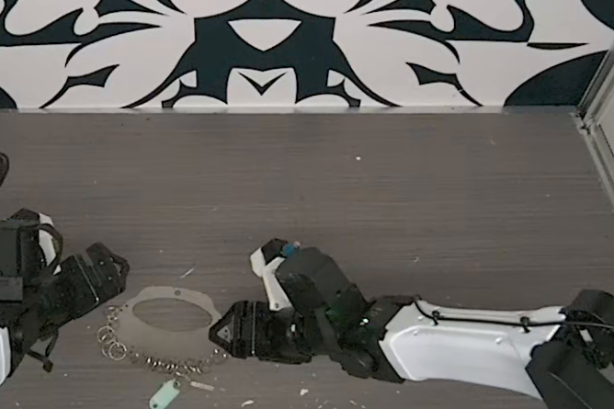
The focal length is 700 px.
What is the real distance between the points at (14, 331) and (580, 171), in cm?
98.1
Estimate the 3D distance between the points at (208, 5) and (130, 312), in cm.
49.7
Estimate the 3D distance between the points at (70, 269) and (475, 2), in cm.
76.0
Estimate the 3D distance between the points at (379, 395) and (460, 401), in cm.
10.4
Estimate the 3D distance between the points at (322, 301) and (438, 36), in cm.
63.0
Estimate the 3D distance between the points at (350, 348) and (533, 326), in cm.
20.0
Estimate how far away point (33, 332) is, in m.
0.70
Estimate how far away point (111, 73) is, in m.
1.21
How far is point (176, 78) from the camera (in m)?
1.22
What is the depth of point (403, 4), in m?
1.12
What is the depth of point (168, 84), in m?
1.23
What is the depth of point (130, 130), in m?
1.24
